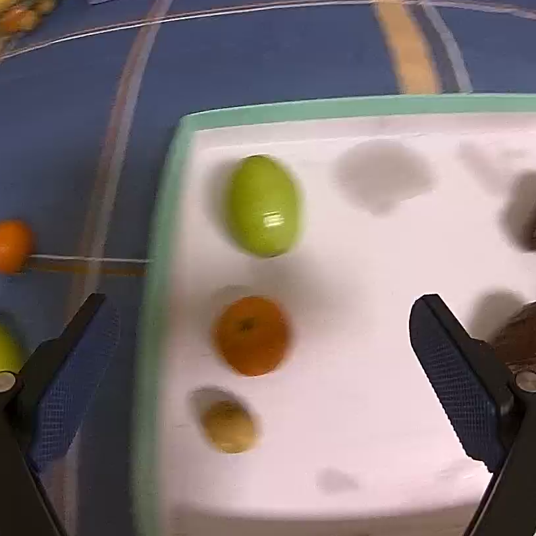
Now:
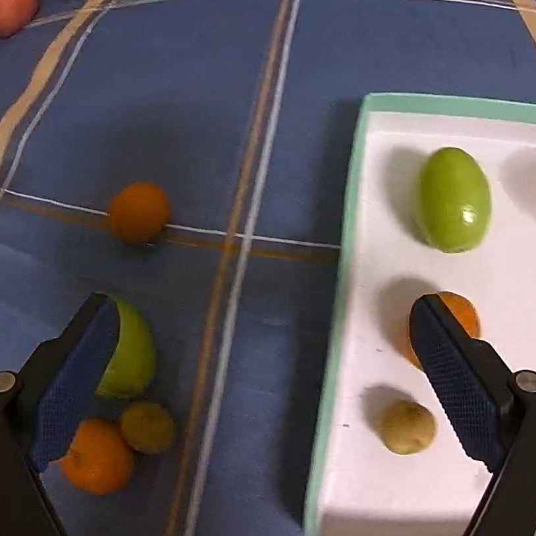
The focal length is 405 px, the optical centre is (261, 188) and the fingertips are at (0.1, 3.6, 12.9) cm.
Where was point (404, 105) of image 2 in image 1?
[224, 120]
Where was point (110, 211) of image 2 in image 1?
out of view
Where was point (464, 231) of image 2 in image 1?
[270, 235]
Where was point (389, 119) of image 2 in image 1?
[208, 136]
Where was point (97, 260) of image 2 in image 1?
out of view
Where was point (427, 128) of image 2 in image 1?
[250, 139]
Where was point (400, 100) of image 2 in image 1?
[219, 116]
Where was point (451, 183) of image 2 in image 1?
[253, 191]
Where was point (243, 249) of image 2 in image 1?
[90, 271]
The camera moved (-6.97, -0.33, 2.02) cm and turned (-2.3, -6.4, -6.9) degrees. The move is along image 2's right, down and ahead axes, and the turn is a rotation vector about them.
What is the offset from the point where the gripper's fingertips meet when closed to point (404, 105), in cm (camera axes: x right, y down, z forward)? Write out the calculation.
Same point in image 1: (224, 120)
Lens distortion: too large to triangulate
Depth by eye ≈ 21.2 cm
Right of the camera ≈ 8.0 cm
Down from the camera ≈ -4.7 cm
Offset = (right, down, depth) - fingertips = (8.0, -4.7, 21.2) - (0.1, 3.6, 12.9) = (7.9, -8.3, 8.3) cm
Would closing now pinch that exact spot? no
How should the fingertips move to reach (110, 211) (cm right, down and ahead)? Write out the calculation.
Same point in image 1: out of view, so can't triangulate
Depth by eye ≈ 20.9 cm
Right of the camera ≈ -8.2 cm
Down from the camera ≈ 1.2 cm
Offset = (right, down, depth) - fingertips = (-8.2, 1.2, 20.9) - (0.1, 3.6, 12.9) = (-8.3, -2.4, 8.0) cm
Would closing now pinch that exact spot? no
